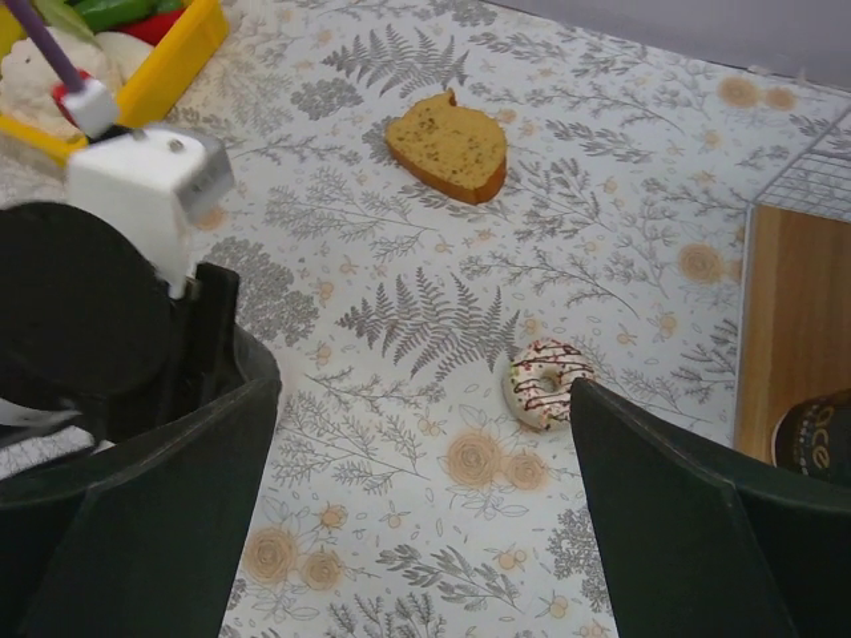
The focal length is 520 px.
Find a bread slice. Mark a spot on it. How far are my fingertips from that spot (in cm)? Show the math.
Where the fingertips would meet: pixel (421, 392), depth ≈ 14.9 cm
Bread slice: pixel (454, 146), depth ≈ 48.2 cm
Ahead = object depth - fingertip depth = 48.2 - 14.9 = 33.3 cm
Right of the fingertips ≈ 2.7 cm
Down from the fingertips ≈ -18.4 cm
Total distance = sqrt(ahead^2 + right^2 + down^2) = sqrt(33.3^2 + 2.7^2 + (-18.4)^2) = 38.1 cm
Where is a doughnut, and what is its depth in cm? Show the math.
Pixel: (541, 372)
Opposite edges: (524, 422), (565, 344)
Apparent span = sqrt((565 - 524)^2 + (422 - 344)^2) = 88 px
Real span ≈ 7.0 cm
Depth = focal length * real span / apparent span = 520 * 7.0 / 88 = 41.4 cm
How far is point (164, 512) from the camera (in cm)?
8.7
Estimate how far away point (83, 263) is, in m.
0.14
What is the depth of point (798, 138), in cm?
49.9
